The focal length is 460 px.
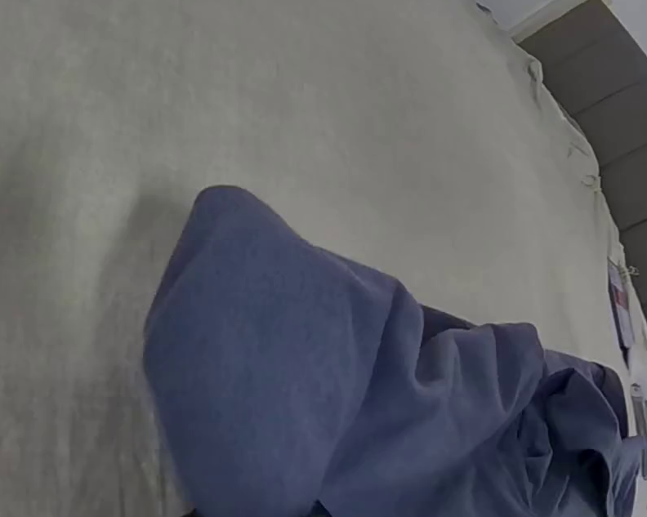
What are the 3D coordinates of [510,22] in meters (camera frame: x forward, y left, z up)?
(1.195, -0.561, 0.692)

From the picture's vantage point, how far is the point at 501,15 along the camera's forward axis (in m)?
1.178

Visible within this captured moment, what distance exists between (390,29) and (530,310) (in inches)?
10.53

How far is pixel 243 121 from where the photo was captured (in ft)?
0.613

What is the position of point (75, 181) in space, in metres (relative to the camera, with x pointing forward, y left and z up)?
(0.122, 0.072, 0.024)

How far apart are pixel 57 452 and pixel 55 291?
0.042 metres

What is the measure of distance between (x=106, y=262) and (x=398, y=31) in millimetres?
371

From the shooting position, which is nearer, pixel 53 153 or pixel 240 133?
pixel 53 153

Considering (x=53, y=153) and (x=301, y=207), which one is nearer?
(x=53, y=153)

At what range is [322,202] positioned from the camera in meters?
0.206

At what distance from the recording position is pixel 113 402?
0.107m

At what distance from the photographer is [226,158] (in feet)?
0.564

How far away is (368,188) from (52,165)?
0.520 feet

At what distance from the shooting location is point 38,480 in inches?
3.35

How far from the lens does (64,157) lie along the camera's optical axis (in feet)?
0.399

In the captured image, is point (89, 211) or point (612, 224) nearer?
point (89, 211)

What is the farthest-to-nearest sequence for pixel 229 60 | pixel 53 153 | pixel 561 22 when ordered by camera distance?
pixel 561 22, pixel 229 60, pixel 53 153

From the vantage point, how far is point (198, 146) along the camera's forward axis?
0.536 ft

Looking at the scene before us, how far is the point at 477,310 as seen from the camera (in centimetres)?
28.6

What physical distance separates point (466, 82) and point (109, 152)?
0.464m

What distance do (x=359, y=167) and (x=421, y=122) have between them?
0.119m

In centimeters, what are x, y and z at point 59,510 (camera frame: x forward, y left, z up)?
(8.6, 6.1, -5.9)

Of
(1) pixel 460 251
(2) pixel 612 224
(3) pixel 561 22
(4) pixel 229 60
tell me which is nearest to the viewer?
(4) pixel 229 60
